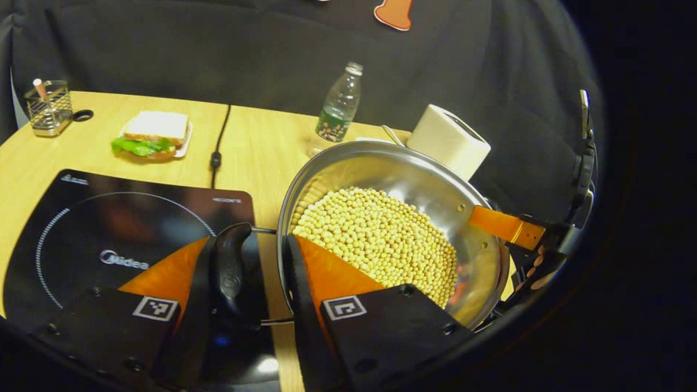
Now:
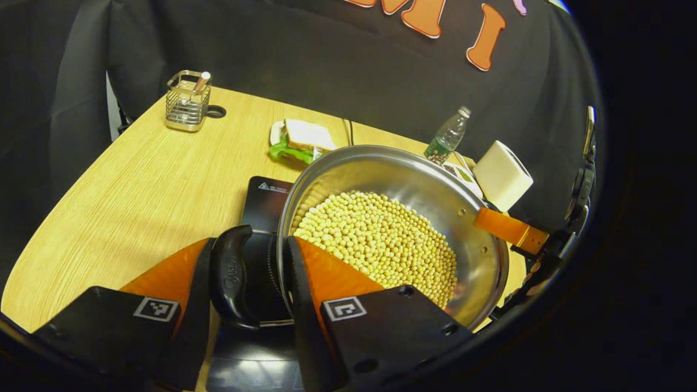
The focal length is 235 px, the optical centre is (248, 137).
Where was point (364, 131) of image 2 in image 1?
[251, 114]
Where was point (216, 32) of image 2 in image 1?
[96, 39]
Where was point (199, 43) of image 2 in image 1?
[86, 53]
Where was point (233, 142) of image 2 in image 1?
[88, 142]
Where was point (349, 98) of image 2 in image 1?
[236, 83]
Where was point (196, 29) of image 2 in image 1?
[80, 40]
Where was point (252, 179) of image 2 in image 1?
[65, 173]
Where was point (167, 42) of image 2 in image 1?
[61, 56]
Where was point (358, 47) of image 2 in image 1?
[232, 26]
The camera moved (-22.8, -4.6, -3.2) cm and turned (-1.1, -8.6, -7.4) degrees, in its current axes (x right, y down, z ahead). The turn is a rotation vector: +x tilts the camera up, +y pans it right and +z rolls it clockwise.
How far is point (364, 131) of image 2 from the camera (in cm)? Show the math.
Same point in image 1: (251, 114)
Lens distortion: too large to triangulate
Depth by eye ≈ 63.7 cm
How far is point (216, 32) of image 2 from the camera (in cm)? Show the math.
Same point in image 1: (96, 39)
Lens distortion: too large to triangulate
Depth by eye ≈ 62.0 cm
